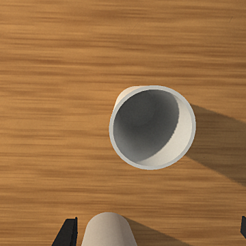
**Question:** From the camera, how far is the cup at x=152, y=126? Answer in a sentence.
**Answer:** Along the camera's viewing axis, the cup at x=152, y=126 is 29.4 centimeters out.

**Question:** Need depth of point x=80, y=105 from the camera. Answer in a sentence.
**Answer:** Seen from the camera, point x=80, y=105 lies at a depth of 30.4 centimeters.

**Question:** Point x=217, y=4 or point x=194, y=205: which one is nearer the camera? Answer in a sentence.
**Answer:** Of the two, point x=217, y=4 and point x=194, y=205, the one nearest the camera is point x=217, y=4.

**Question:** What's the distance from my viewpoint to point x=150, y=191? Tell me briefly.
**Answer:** The camera depth at point x=150, y=191 is 33.5 centimeters.

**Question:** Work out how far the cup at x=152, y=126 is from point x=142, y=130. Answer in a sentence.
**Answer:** distance from the cup at x=152, y=126 to point x=142, y=130 is roughly 1.1 centimeters

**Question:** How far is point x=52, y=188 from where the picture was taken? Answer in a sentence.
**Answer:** Relative to the camera, point x=52, y=188 sits at a depth of 32.3 centimeters.

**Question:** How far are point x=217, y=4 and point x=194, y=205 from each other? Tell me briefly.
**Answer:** distance from point x=217, y=4 to point x=194, y=205 is roughly 22.8 centimeters

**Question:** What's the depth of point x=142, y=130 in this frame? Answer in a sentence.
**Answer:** From the viewpoint of this photo, point x=142, y=130 is 29.5 centimeters away.

